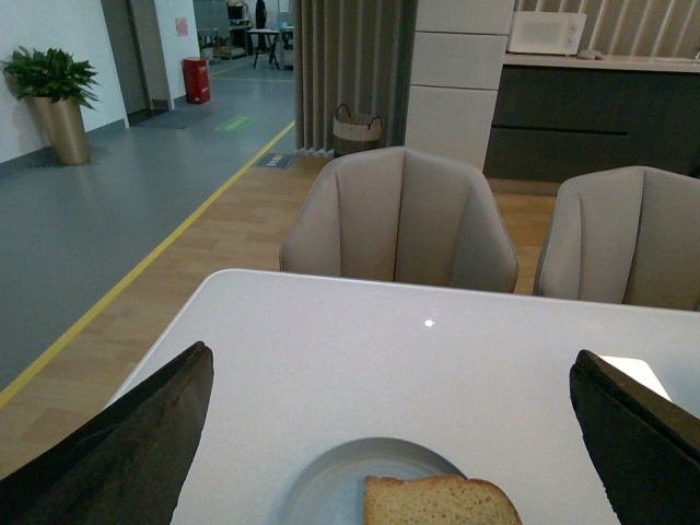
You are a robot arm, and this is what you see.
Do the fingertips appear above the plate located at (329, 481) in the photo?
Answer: Yes.
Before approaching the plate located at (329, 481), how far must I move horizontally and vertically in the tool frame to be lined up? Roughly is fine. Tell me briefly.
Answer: Move 3 centimetres to the left and 34 centimetres down.
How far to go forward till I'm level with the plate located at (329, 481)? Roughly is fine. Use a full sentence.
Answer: In the pointing direction, the distance still to close between the jaws and the plate located at (329, 481) is 20 centimetres.
